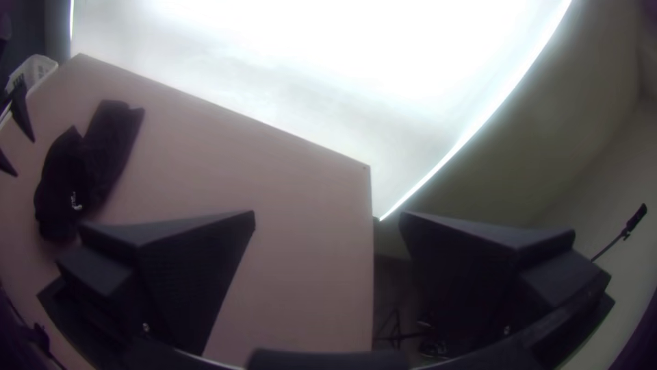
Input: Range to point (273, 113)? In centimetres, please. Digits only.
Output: 73.0
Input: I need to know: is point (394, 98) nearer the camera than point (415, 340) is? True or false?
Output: True.
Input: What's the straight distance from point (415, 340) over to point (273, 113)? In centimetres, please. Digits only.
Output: 159.9
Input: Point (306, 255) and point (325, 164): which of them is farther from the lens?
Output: point (325, 164)
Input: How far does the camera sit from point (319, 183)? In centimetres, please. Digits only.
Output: 56.2
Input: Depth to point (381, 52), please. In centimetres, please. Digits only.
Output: 56.8
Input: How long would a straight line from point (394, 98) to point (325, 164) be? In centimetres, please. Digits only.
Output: 28.2
